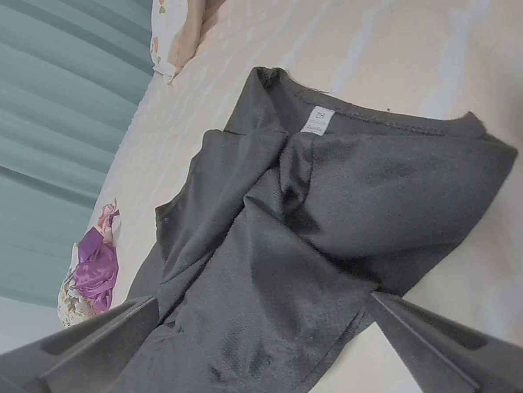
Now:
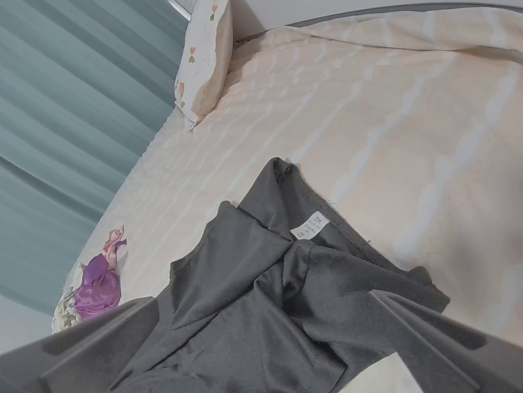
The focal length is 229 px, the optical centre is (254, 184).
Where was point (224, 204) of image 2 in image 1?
[208, 133]
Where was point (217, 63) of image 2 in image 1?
[190, 9]
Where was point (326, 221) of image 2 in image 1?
[330, 113]
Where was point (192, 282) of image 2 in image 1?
[182, 226]
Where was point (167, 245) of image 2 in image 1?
[156, 199]
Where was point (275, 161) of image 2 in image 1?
[259, 70]
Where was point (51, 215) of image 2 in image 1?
[49, 208]
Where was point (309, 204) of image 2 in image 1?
[305, 103]
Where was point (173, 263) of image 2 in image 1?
[158, 208]
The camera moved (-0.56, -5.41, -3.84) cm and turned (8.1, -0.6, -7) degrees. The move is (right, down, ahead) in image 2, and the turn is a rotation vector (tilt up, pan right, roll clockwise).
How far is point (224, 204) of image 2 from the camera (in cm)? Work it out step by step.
Same point in image 1: (208, 133)
Lens distortion: small
Corrected for the turn = (208, 133) rotated by (-8.1, 0.6, 7) degrees = (216, 161)
Disparity in y = 161 − 204 = -43 px
Pixels from centre = 161 − 184 = -23 px
Depth = (focal length × move down − pixels from centre × move ahead) / disparity = (229 × (-5.41) − (-23) × (-3.84)) / (-43) = (-1238.89 − 88.32) / (-43) = -1327.21 / (-43) = 30.9 cm
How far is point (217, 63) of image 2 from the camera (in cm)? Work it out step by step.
Same point in image 1: (190, 9)
Lens distortion: too large to triangulate
Depth ≈ 55.9 cm
